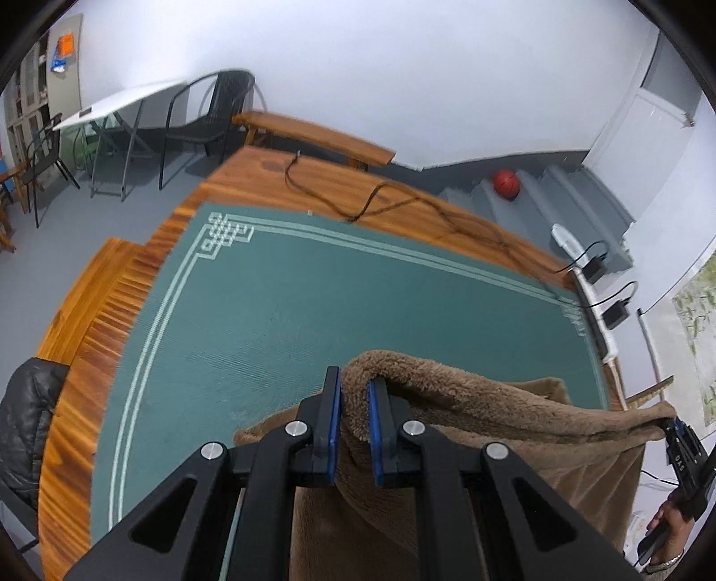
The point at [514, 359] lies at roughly 33.6 centimeters from the camera.
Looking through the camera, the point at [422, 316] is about 33.8 centimeters away.
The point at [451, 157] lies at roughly 161.5 centimeters from the camera.
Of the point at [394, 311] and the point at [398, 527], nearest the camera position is the point at [398, 527].
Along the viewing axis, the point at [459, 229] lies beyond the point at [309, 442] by 40.9 centimeters.
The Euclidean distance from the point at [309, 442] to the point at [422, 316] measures 28.4 centimeters.
